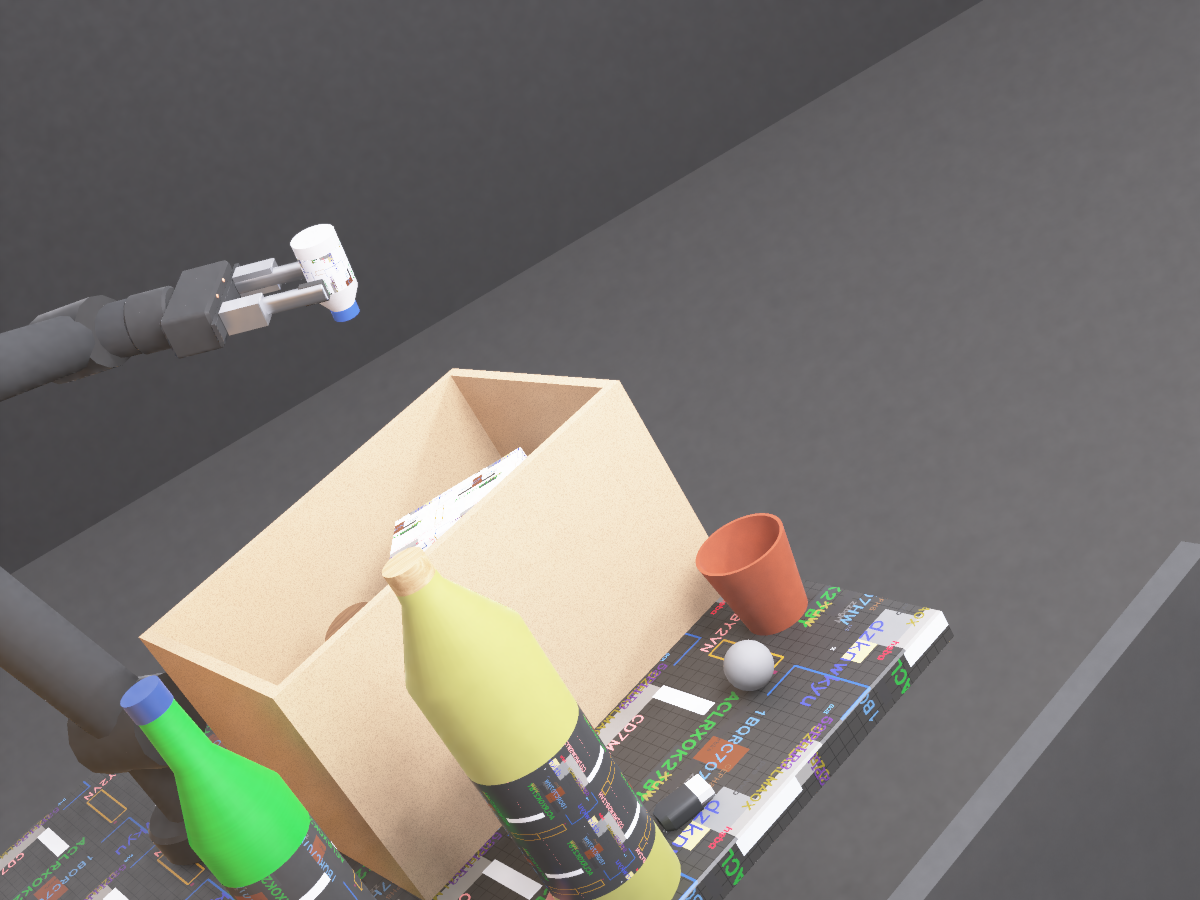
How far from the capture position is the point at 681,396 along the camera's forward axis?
3.274m

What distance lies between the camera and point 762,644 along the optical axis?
1280mm

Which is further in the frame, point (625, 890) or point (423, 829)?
point (423, 829)

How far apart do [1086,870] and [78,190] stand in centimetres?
357.1

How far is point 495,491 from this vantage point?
127.7 cm

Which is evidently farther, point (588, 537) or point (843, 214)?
point (843, 214)

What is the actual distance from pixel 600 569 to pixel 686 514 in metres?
0.099

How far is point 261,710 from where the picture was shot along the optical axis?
1227 millimetres

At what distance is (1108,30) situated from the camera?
376.7 centimetres

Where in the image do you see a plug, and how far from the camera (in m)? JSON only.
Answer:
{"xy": [683, 803], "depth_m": 1.189}

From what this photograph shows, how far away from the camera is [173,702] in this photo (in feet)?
3.601

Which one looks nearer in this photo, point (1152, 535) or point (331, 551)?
point (331, 551)

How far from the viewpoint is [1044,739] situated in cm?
93.6

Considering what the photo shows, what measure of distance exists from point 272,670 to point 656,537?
0.365m

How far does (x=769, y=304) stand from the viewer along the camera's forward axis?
3432 millimetres

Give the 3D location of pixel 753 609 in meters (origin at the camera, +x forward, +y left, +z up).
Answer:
(1.320, -0.124, -0.129)

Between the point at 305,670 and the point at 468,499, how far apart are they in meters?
0.240

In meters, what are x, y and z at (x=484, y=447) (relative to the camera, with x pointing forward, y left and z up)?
(1.560, 0.110, 0.002)
